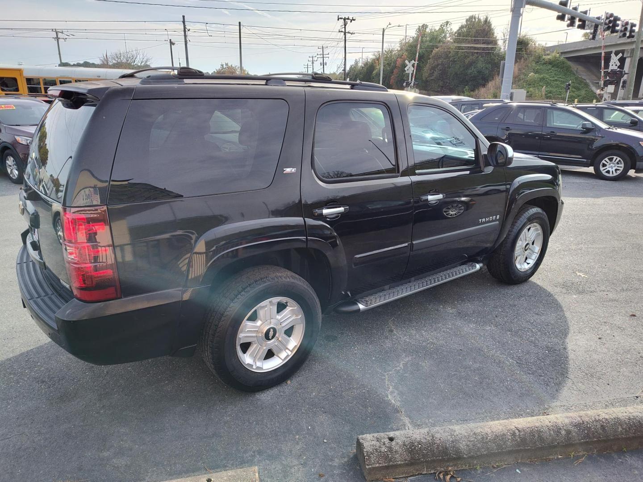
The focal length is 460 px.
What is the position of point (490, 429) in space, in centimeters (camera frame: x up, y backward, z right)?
(-100, -241, 89)

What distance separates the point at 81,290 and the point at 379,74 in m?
78.0

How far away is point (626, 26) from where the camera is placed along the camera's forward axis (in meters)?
23.0

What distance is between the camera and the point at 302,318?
2984mm

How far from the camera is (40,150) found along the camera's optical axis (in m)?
2.85

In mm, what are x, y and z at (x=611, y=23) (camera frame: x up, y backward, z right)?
(10348, -21656, 13765)

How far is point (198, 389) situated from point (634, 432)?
2.55m

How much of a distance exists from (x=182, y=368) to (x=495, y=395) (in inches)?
82.8

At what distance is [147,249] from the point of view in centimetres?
232

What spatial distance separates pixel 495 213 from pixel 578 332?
1.20 metres

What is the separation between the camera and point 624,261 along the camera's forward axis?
5.41m

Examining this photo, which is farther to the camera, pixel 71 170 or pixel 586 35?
pixel 586 35

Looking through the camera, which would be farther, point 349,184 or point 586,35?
point 586,35

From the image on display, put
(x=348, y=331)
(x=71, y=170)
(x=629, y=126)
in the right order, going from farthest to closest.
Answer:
(x=629, y=126)
(x=348, y=331)
(x=71, y=170)

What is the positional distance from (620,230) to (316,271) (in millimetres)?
5653

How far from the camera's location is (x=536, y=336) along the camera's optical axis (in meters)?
3.68

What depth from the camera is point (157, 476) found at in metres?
2.25

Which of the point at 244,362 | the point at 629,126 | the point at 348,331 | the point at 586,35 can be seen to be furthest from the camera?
the point at 586,35

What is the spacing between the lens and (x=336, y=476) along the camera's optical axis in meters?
2.28

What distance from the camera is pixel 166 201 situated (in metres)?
2.35

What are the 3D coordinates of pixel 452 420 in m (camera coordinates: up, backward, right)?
(-1.05, -2.67, 0.77)

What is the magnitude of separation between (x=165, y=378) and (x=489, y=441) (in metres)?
2.04

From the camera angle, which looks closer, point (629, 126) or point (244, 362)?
point (244, 362)
